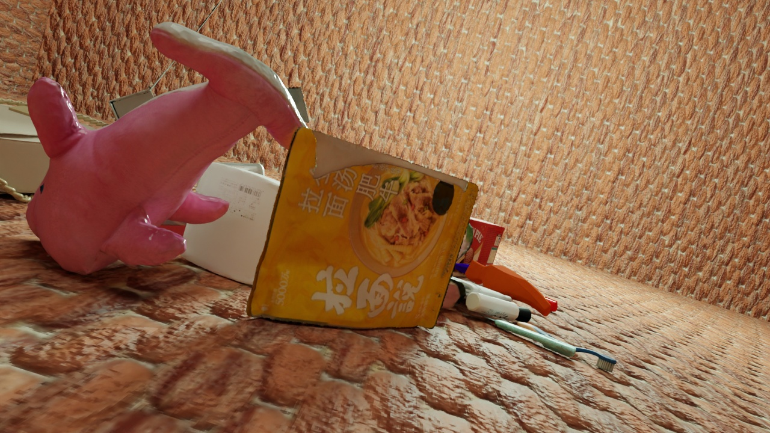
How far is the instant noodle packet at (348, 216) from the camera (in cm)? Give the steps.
Opposite edges: (387, 154), (333, 326)
Actual size across the view ≈ 16.9 cm
Apparent size = √((387 − 333)² + (326 − 154)²) = 180 px
Focal length ≈ 550 px
Distance = focal length × actual size ÷ apparent size = 550 × 16.9 ÷ 180 = 51.6 cm
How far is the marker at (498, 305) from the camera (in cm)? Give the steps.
Opposite edges: (465, 299), (531, 317)
Actual size across the view ≈ 9.1 cm
Apparent size = √((531 − 465)² + (317 − 299)²) = 68 px
Distance = focal length × actual size ÷ apparent size = 550 × 9.1 ÷ 68 = 73.6 cm
